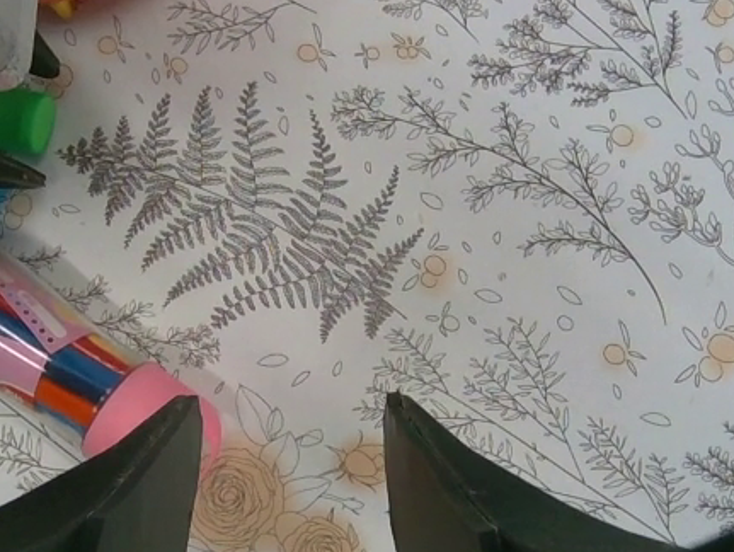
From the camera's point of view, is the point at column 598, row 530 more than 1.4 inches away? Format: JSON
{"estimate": true}

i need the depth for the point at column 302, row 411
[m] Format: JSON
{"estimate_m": 0.266}

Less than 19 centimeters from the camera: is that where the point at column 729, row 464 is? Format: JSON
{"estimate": false}

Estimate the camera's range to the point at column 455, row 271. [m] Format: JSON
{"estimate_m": 0.278}

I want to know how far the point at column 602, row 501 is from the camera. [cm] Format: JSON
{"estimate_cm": 26.4}

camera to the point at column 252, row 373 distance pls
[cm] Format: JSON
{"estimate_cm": 26.8}

